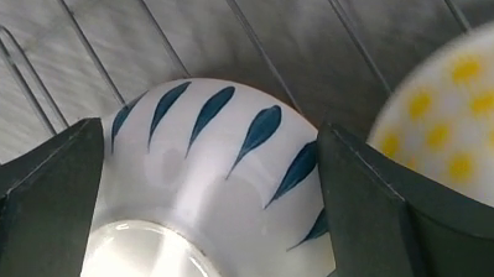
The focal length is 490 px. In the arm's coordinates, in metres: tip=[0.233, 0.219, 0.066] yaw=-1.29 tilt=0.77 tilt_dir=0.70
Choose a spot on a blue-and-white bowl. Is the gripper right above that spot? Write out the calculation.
Blue-and-white bowl: pixel (209, 266)
Going straight down, the gripper lands at: (209, 131)
Error right in the picture ≈ 0.012 m
Error up in the picture ≈ -0.026 m
Picture right, in the arm's axes = (cos(yaw), sin(yaw)) = (cos(-1.29), sin(-1.29)) = (0.277, -0.961)
Picture up, in the arm's axes = (-sin(yaw), cos(yaw)) = (0.961, 0.277)
Move = error right × picture right + error up × picture up = 0.012 × (0.277, -0.961) + (-0.026) × (0.961, 0.277) = (-0.022, -0.019) m
New position = tip + move = (0.233, 0.219) + (-0.022, -0.019) = (0.211, 0.200) m
Distance to move = √((-0.022)² + (-0.019)²) = 0.029 m
Lined up (within 0.02 m)? 0.029 ≥ 0.02, so no
